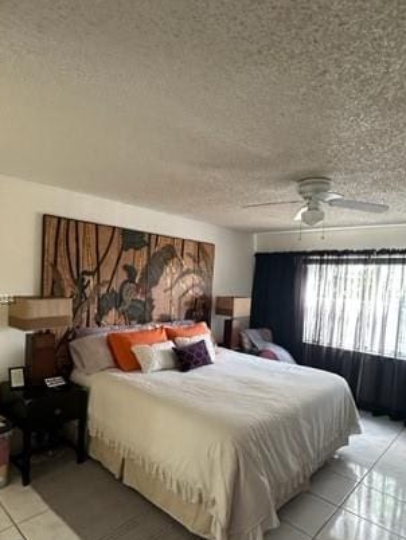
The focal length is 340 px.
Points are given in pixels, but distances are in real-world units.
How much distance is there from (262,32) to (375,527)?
2742 millimetres

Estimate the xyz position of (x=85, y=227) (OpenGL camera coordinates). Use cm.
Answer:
(-111, 38, -313)

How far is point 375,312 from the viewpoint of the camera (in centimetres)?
416

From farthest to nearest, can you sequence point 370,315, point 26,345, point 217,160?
point 370,315 > point 26,345 > point 217,160

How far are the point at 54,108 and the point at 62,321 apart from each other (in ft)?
5.50

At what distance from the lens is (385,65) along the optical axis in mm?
1223

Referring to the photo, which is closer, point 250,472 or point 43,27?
point 43,27

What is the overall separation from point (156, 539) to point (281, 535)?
767 mm

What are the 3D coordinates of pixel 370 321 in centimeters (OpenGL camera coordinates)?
(201, -66, -419)

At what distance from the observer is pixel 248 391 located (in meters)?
2.53

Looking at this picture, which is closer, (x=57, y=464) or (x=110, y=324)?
(x=57, y=464)

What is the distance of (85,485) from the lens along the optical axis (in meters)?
2.28

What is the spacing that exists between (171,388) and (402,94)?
2125 millimetres

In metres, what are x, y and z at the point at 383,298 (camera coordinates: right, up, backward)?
(2.12, -0.37, -4.12)

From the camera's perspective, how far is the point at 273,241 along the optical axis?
17.0 feet

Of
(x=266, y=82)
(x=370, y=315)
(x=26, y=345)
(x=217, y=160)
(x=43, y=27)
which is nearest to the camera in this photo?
(x=43, y=27)

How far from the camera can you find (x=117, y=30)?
3.55 feet

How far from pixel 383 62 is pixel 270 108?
0.44m

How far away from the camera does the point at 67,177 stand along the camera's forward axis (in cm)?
267

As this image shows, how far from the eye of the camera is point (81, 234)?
3.10 m

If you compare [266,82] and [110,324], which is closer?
[266,82]

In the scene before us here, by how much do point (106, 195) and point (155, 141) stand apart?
56.0 inches

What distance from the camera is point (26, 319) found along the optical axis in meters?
2.48
